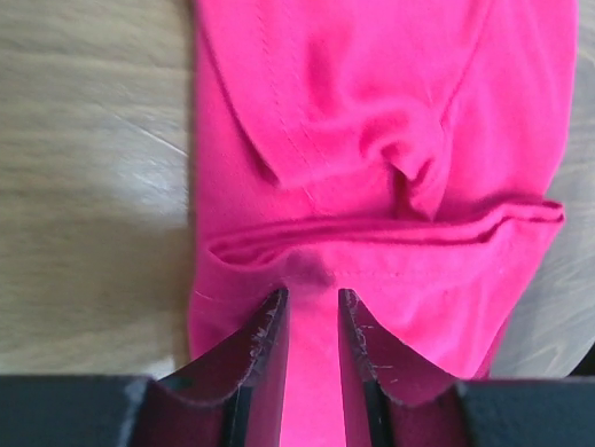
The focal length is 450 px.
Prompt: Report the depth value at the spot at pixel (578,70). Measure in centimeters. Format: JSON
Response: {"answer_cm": 27.0}

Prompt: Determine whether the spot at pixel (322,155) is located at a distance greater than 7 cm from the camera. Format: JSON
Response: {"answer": true}

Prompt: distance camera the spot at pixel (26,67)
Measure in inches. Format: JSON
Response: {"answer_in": 3.9}

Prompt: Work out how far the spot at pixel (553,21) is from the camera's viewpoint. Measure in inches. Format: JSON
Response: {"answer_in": 7.5}

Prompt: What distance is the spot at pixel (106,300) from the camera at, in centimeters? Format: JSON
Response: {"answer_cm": 12.0}

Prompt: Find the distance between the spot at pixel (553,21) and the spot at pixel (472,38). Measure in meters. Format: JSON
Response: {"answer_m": 0.047}

